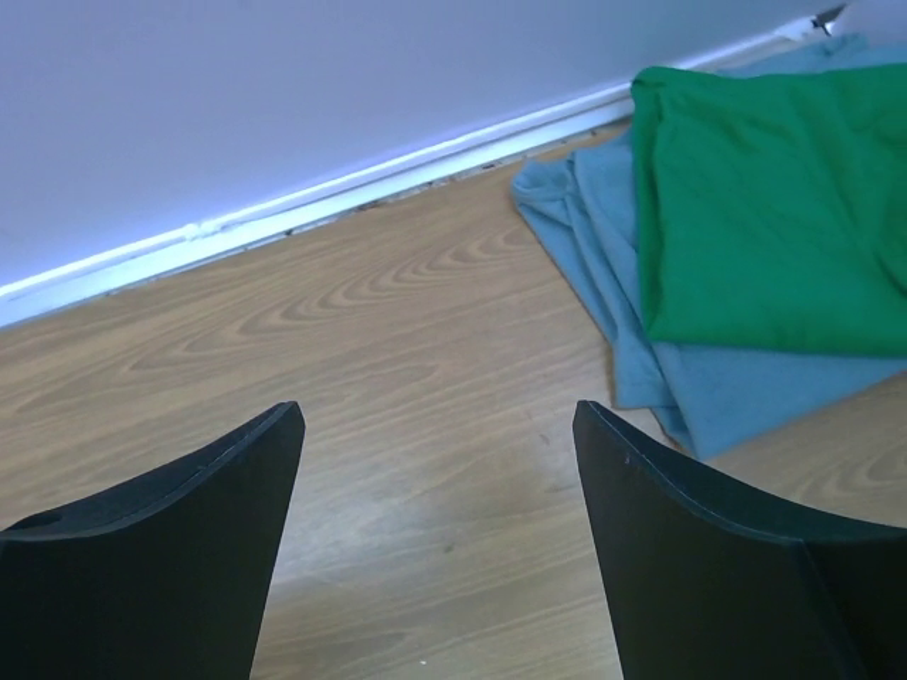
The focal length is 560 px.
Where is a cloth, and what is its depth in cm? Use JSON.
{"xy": [773, 176], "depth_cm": 35.0}
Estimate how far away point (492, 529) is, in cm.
37.9
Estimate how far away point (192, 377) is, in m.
0.426
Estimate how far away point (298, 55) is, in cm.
33.2
